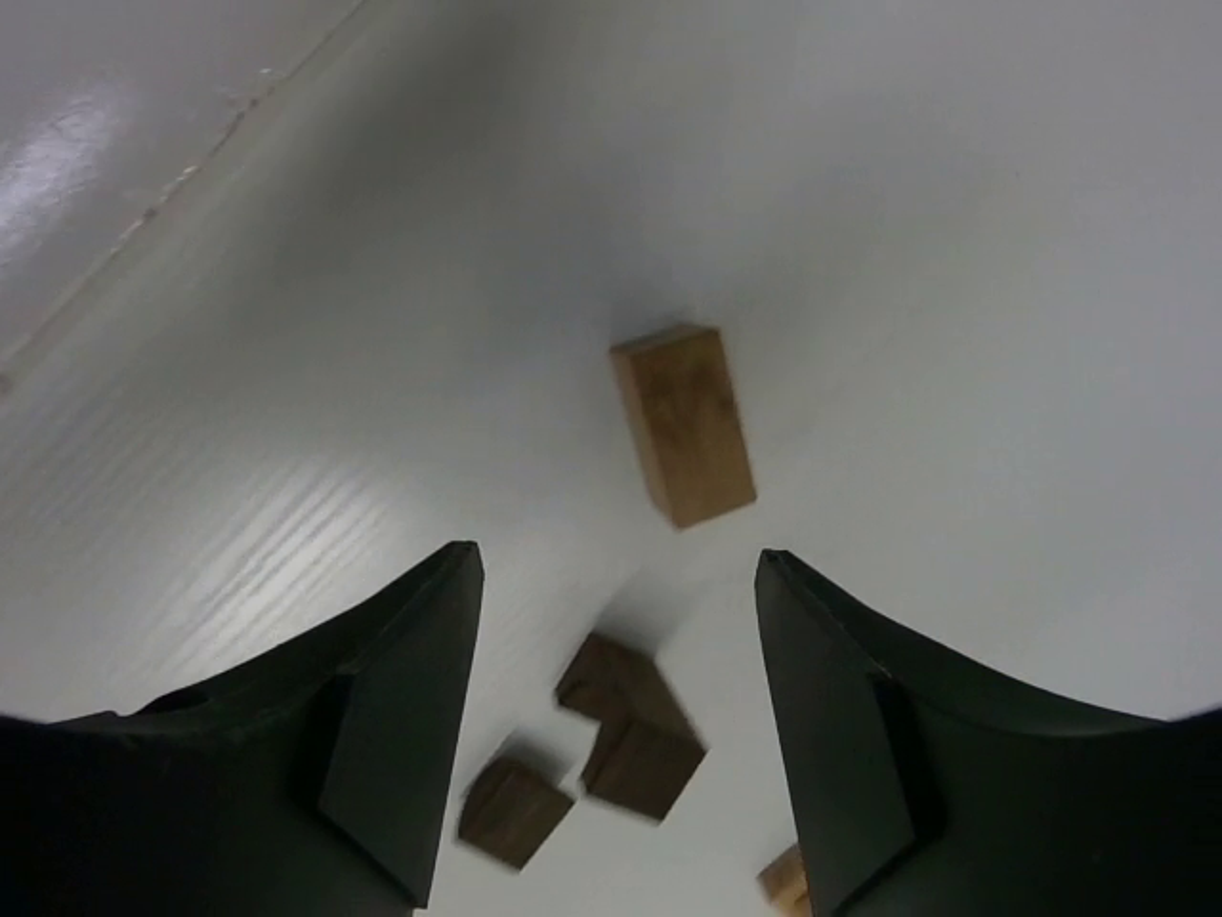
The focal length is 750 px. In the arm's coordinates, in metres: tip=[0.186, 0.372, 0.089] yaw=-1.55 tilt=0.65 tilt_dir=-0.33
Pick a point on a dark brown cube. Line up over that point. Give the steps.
Dark brown cube: at (516, 810)
Spot straight below the gripper: (528, 452)
Error right in the picture ≈ -0.011 m
Error up in the picture ≈ -0.128 m
Picture right, in the arm's axes = (cos(yaw), sin(yaw)) = (cos(-1.55), sin(-1.55)) = (0.021, -1.000)
Picture up, in the arm's axes = (-sin(yaw), cos(yaw)) = (1.000, 0.021)
Move = error right × picture right + error up × picture up = -0.011 × (0.021, -1.000) + (-0.128) × (1.000, 0.021) = (-0.128, 0.008) m
Target = tip + move = (0.186, 0.372) + (-0.128, 0.008) = (0.058, 0.380) m
Distance to move = √((-0.128)² + 0.008²) = 0.128 m
Lined up to begin with (within 0.02 m)? 0.128 ≥ 0.02, so no
